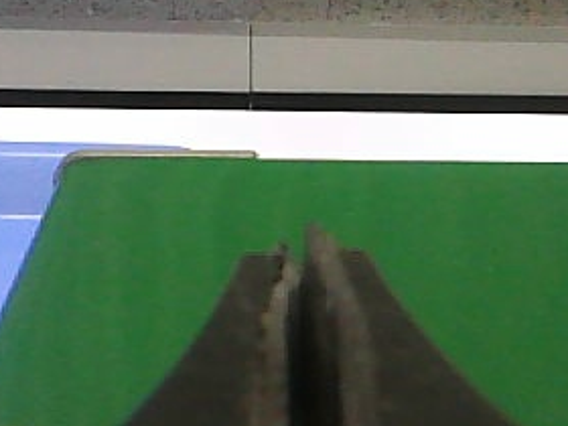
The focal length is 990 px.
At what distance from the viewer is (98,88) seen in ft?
1.95

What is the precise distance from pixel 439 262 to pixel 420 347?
25.1cm

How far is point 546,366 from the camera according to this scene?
0.30m

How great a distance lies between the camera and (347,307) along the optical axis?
10.3 cm

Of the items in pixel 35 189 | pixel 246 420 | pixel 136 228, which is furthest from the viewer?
pixel 35 189

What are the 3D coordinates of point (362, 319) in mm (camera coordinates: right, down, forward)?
(8, 10, 99)

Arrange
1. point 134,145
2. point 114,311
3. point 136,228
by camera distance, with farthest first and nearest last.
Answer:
point 134,145, point 136,228, point 114,311

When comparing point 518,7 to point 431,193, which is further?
point 518,7

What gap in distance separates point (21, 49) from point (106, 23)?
0.06 metres

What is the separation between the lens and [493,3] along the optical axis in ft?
1.81

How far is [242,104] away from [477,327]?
1.029ft

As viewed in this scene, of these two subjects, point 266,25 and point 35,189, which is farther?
point 266,25

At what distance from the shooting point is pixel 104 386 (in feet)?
0.96

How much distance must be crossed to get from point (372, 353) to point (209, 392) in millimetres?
16

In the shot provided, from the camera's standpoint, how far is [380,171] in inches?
15.48

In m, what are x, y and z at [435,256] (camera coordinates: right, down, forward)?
(0.052, 0.015, 0.345)

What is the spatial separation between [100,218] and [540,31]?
1.015 feet

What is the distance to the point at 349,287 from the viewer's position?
107 millimetres

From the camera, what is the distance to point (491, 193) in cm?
37.7

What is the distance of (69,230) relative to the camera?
359 millimetres

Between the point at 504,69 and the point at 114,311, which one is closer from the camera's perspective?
the point at 114,311

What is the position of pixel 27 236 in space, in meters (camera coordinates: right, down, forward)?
(-0.120, 0.010, 0.472)

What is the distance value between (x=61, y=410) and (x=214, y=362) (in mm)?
205
